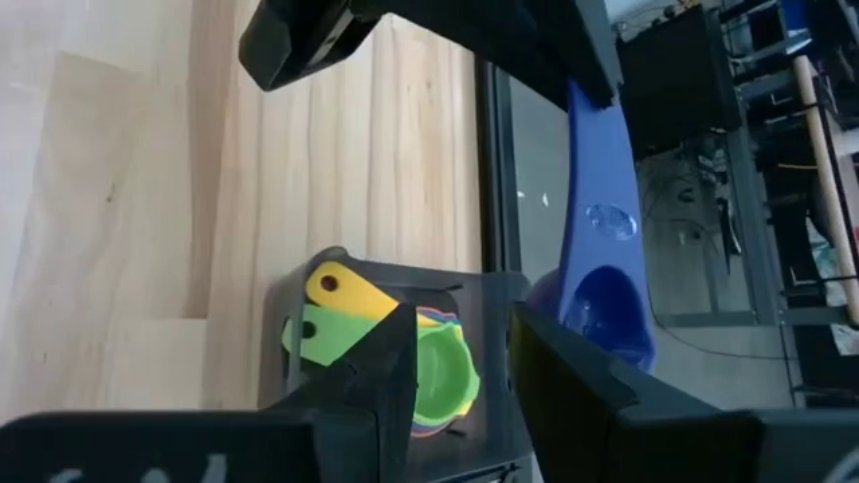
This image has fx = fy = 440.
Of the yellow handle and the dark blue measuring cup, is the dark blue measuring cup the one that isn't nearer the camera? no
If the gripper's shell got scuffed by the yellow handle, which side, right or left in the camera's view, would the scuff least likely be on? right
If a scanner read the photo column by column starting from the right, which would it reach first: the yellow handle or the dark blue measuring cup? the dark blue measuring cup
